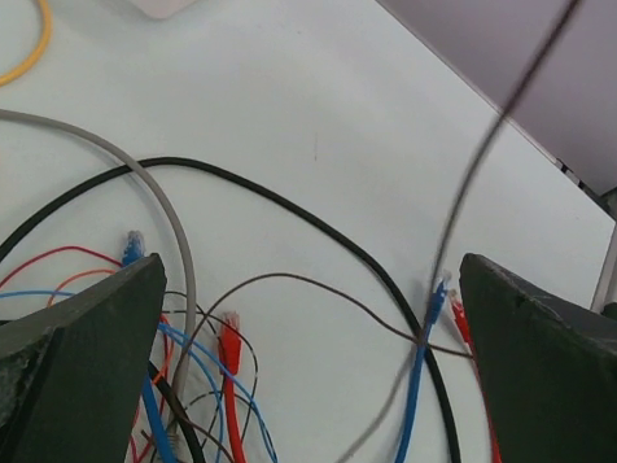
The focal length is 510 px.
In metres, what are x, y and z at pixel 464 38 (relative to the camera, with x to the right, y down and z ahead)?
(0.201, -0.248, 0.635)

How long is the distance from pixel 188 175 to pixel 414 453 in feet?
0.847

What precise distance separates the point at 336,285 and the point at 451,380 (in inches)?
4.63

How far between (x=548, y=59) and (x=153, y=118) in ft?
1.561

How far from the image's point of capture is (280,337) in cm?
35.6

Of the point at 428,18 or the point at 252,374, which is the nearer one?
the point at 252,374

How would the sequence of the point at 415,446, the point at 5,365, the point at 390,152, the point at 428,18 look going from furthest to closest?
the point at 428,18, the point at 390,152, the point at 415,446, the point at 5,365

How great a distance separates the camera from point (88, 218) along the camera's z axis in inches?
13.29

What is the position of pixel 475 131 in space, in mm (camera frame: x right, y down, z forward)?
(187, -112, 560)

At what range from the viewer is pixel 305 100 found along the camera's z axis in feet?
1.544

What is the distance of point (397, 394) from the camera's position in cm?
37.4

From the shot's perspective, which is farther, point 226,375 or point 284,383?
point 284,383

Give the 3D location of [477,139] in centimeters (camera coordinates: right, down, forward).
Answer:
(18.8, -10.2, 55.5)

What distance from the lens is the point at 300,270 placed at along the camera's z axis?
0.386 meters

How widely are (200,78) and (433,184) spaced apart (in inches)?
9.43

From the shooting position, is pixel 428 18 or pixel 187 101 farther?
pixel 428 18

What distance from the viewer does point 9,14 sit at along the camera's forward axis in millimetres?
381

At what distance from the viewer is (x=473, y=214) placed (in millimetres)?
497

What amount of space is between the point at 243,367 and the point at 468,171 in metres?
0.320

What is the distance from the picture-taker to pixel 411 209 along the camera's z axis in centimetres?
46.4

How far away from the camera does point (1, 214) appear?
0.316 meters

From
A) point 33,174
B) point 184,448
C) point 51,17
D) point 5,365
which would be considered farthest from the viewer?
point 51,17

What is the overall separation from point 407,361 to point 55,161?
11.51 inches
